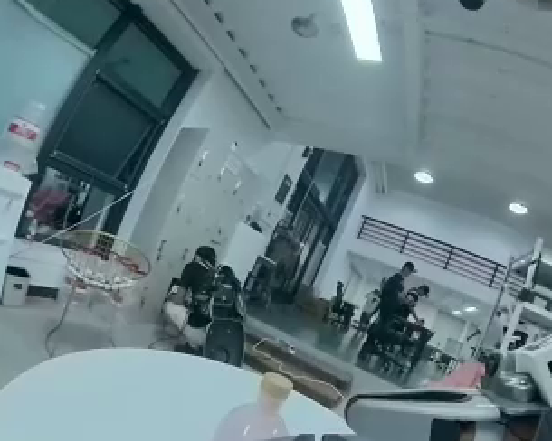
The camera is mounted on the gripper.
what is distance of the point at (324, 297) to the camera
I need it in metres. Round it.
5.11 m from the camera.
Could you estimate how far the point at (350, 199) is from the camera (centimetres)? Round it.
The camera is 553 cm from the point at (350, 199).
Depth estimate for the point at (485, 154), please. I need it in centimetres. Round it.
The point at (485, 154) sits about 246 cm away.
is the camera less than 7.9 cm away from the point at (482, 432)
no
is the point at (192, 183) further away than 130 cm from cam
yes
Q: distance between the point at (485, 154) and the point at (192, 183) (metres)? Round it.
Roughly 2.90 m in a straight line.
